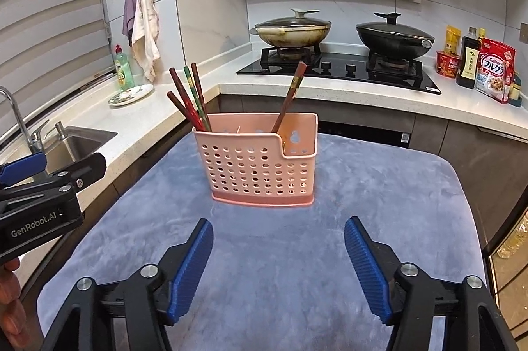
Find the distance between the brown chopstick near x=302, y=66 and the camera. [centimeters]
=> Maybe 31.9 cm.
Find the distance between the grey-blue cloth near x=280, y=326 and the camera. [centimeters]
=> Maybe 24.7 cm.
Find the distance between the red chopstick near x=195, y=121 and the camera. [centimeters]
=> Maybe 35.3 cm.
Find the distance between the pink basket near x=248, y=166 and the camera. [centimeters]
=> Maybe 36.5 cm.
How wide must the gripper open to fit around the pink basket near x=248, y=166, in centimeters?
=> Around 17.7 cm, I'd say.
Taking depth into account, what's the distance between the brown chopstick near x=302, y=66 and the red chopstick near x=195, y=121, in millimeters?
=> 178 mm or so.
